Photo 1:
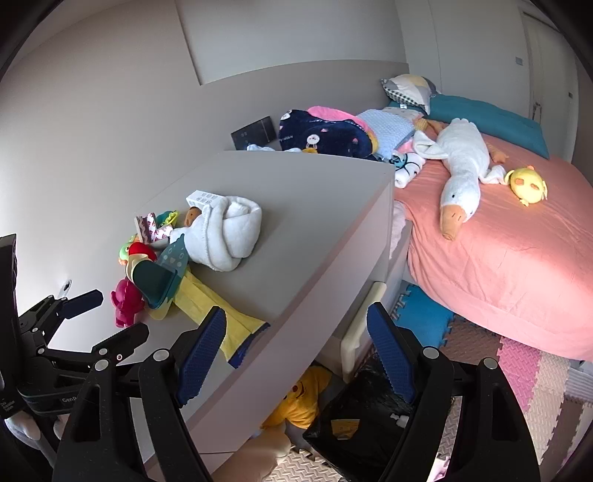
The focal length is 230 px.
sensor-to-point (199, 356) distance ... 0.080 m
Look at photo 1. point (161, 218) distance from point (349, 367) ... 0.601 m
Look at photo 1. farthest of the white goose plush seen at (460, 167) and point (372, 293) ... the white goose plush seen at (460, 167)
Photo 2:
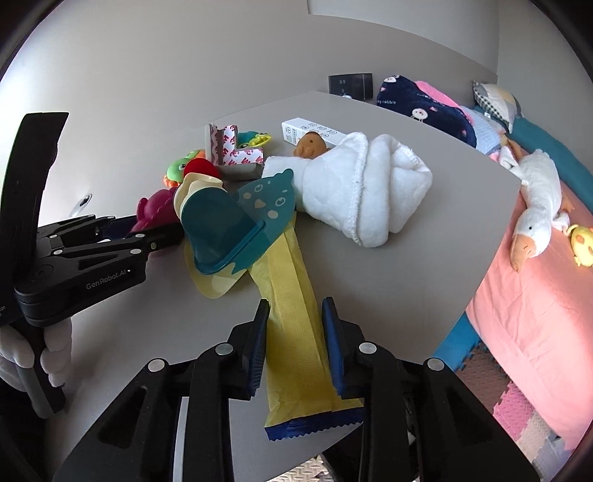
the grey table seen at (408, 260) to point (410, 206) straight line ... 0.037 m
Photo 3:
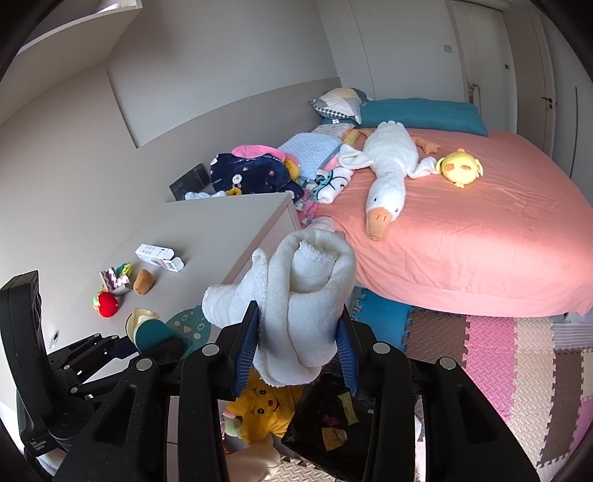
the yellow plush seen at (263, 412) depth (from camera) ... 0.676 m
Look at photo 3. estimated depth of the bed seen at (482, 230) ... 0.582 m
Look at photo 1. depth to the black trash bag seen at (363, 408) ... 0.623 m
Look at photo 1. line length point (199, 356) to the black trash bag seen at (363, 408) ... 0.789 m
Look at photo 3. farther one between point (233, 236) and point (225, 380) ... point (233, 236)
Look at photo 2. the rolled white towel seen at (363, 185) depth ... 0.122 m
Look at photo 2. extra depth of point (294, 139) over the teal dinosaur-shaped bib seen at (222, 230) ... 0.126 m
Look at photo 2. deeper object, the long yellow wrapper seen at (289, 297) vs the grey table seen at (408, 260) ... the grey table
